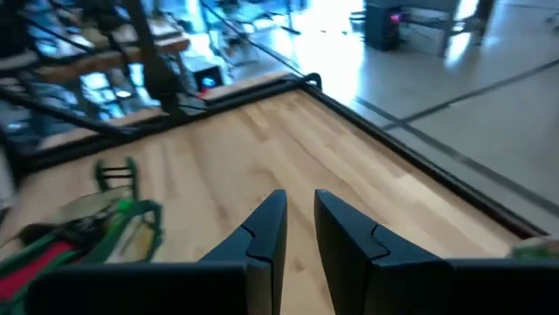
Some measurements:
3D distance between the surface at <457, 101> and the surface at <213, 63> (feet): 6.7
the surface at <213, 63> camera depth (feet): 8.2
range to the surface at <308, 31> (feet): 14.5
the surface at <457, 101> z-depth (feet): 7.5
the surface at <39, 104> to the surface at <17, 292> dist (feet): 1.7
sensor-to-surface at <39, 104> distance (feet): 2.0
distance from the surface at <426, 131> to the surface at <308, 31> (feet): 10.0
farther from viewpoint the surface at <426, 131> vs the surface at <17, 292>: surface at <426, 131>
